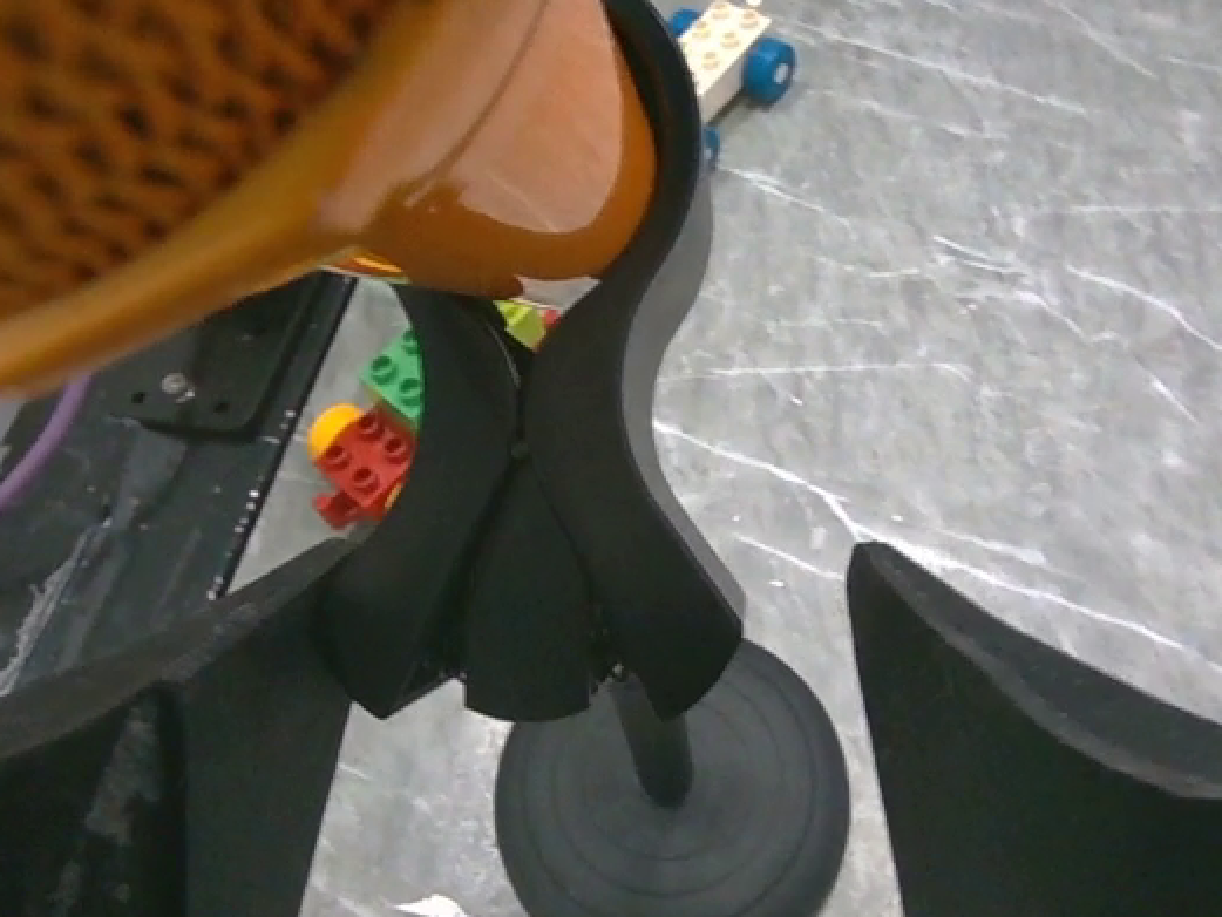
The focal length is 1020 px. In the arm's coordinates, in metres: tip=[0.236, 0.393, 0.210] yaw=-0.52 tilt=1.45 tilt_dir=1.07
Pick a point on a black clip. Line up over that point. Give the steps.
Black clip: at (561, 557)
Spot straight below the gripper: (605, 563)
Error right in the image ~ -0.005 m
Error up in the image ~ -0.004 m
Image right, in the arm's axes = (cos(yaw), sin(yaw)) = (cos(-0.52), sin(-0.52)) = (0.868, -0.497)
Image up, in the arm's axes = (-sin(yaw), cos(yaw)) = (0.497, 0.868)
Move = error right * image right + error up * image up = -0.005 * (0.868, -0.497) + (-0.004) * (0.497, 0.868) = (-0.006, -0.001) m
New position = tip + move = (0.236, 0.393) + (-0.006, -0.001) = (0.230, 0.392) m
Length of the move = sqrt((-0.006)**2 + (-0.001)**2) = 0.006 m
Already lined up (within 0.02 m)? 0.006 < 0.02, so yes
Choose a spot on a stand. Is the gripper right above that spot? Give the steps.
Stand: at (671, 826)
Spot straight below the gripper: (605, 563)
Error right in the image ~ -0.009 m (measured parallel to the ground, though from here the point appears right of the landing spot)
Error up in the image ~ 0.003 m
Image right, in the arm's axes = (cos(yaw), sin(yaw)) = (cos(-0.52), sin(-0.52)) = (0.868, -0.497)
Image up, in the arm's axes = (-sin(yaw), cos(yaw)) = (0.497, 0.868)
Move = error right * image right + error up * image up = -0.009 * (0.868, -0.497) + 0.003 * (0.497, 0.868) = (-0.006, 0.007) m
New position = tip + move = (0.236, 0.393) + (-0.006, 0.007) = (0.230, 0.400) m
Length of the move = sqrt((-0.006)**2 + 0.007**2) = 0.009 m
Lined up (within 0.02 m)? 0.009 < 0.02, so yes
